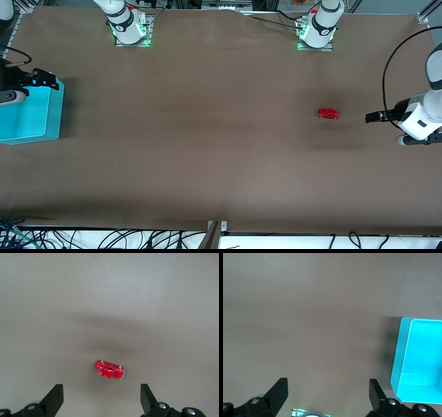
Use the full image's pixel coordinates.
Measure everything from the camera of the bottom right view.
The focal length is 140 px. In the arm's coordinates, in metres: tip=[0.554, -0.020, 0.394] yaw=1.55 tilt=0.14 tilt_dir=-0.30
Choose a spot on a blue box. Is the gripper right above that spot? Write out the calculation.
Blue box: at (398, 363)
Spot straight below the gripper: (338, 321)
Offset right in the image ~ 0.228 m
Offset up in the image ~ -0.158 m
Image right, in the arm's axes = (cos(yaw), sin(yaw)) = (cos(1.55), sin(1.55)) = (0.021, 1.000)
Image up, in the arm's axes = (-sin(yaw), cos(yaw)) = (-1.000, 0.021)
Move = offset right * image right + offset up * image up = 0.228 * (0.021, 1.000) + (-0.158) * (-1.000, 0.021) = (0.163, 0.225) m
Target = tip + move = (0.554, -0.020) + (0.163, 0.225) = (0.717, 0.205) m
Distance to move = sqrt(0.163**2 + 0.225**2) = 0.278 m
Lined up (within 0.02 m)? 0.278 >= 0.02, so no
